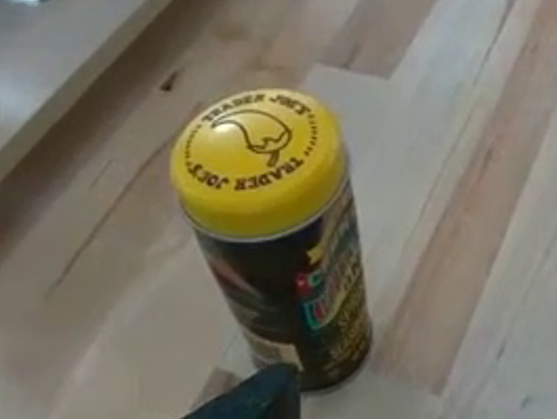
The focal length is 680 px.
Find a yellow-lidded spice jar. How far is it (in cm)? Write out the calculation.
Pixel: (259, 173)
Opposite edges: (211, 269), (354, 212)
Size in pixels = √((354 - 211)² + (269 - 212)²) = 154 px
Actual size ≈ 4.4 cm
Depth = focal length × actual size / size in pixels = 680 × 4.4 / 154 = 19.4 cm
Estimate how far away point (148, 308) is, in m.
0.289
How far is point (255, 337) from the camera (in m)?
0.229
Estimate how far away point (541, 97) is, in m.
0.348
